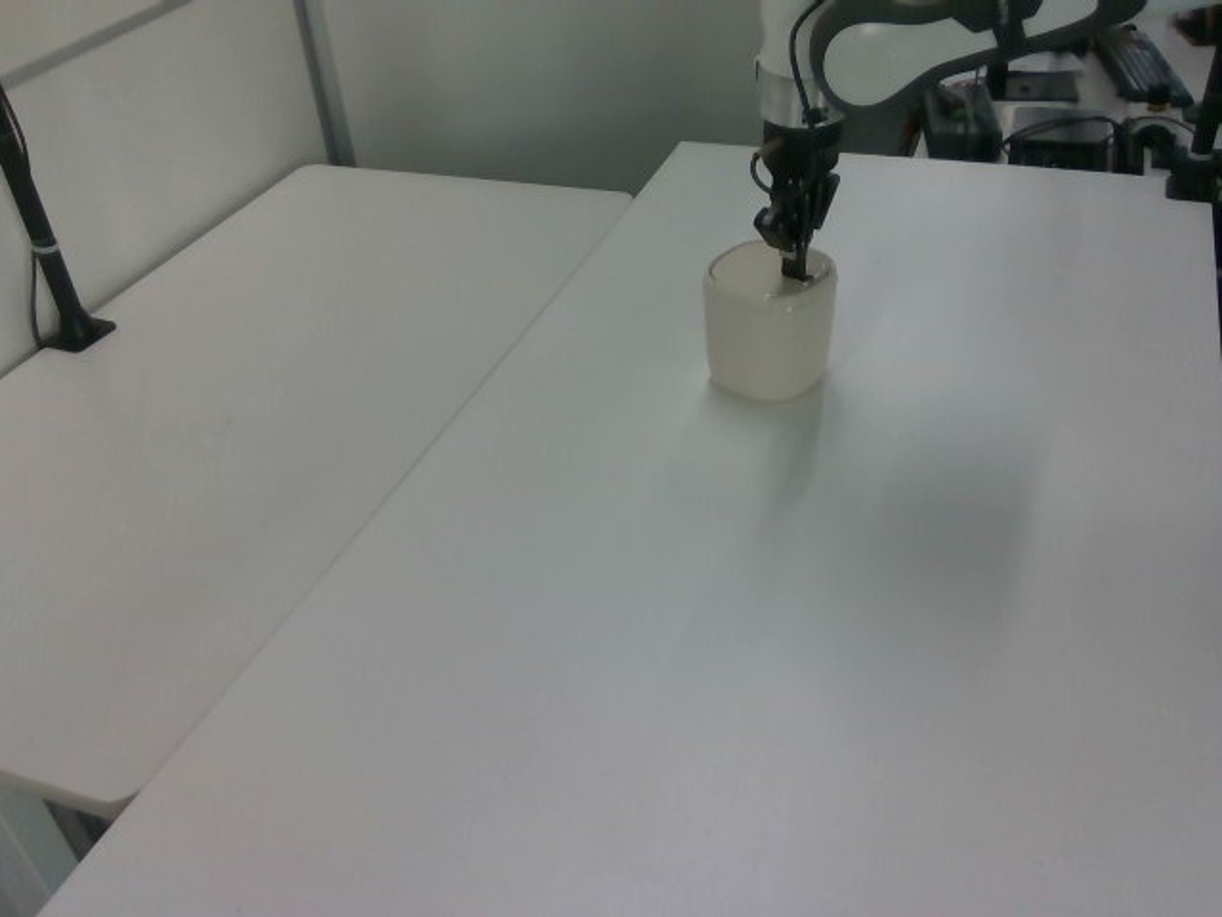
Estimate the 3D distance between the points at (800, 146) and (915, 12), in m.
0.212
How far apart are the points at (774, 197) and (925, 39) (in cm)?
26.3
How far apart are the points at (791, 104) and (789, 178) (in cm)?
7.8
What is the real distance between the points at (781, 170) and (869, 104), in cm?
18.1
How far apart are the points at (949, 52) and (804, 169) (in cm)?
22.6
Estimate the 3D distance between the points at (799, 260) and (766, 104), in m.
0.181
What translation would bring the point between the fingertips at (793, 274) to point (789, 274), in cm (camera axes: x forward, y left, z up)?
-1.4, 0.6, -0.2
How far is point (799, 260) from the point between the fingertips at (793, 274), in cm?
2.7
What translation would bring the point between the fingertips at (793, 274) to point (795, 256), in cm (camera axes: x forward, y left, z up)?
-2.7, 0.2, 1.4
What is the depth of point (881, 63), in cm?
91.9
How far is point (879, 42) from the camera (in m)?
0.912
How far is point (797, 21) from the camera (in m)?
1.017
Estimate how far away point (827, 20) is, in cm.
93.9
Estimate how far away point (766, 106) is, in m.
1.087
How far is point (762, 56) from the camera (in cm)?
106.9
